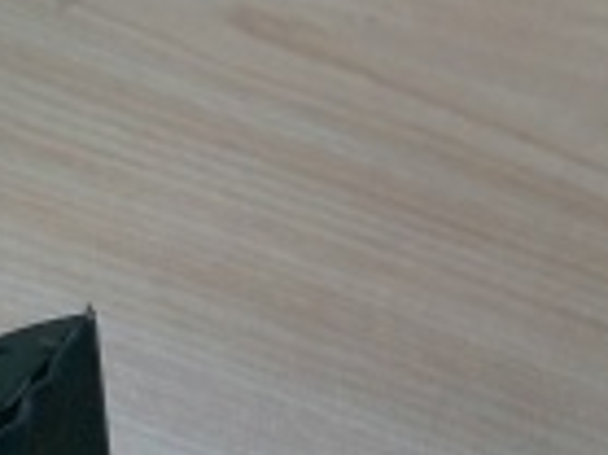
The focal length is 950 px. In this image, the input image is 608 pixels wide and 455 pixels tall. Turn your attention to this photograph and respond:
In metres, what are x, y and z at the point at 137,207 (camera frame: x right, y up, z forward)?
(-0.030, 0.003, 0.183)

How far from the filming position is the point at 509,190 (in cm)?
18.4

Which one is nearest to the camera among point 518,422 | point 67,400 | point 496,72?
point 67,400

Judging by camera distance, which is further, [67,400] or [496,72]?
[496,72]

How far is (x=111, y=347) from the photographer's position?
0.167 m

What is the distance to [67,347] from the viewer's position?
0.089m

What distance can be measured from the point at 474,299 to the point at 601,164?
0.042 meters

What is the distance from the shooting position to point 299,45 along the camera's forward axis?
20.4 centimetres

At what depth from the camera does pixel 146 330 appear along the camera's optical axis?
0.554ft

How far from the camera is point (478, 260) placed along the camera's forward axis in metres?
0.175

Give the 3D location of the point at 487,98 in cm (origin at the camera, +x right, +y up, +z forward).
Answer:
(3.8, 2.6, 19.6)

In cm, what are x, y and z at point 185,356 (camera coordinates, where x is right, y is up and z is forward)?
(-2.0, -2.2, 16.6)

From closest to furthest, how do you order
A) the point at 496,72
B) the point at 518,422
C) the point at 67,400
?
the point at 67,400 < the point at 518,422 < the point at 496,72

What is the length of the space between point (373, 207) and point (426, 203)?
0.40 inches

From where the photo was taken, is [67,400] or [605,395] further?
[605,395]

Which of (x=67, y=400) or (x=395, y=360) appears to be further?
(x=395, y=360)

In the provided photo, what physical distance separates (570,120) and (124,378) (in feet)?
0.334

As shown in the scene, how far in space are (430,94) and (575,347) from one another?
6.2 centimetres

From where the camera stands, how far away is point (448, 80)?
0.199 metres

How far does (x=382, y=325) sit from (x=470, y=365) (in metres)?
0.017

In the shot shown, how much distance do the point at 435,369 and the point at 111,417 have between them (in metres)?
0.055

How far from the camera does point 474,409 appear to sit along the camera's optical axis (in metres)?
0.159

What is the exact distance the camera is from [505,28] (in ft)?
0.677
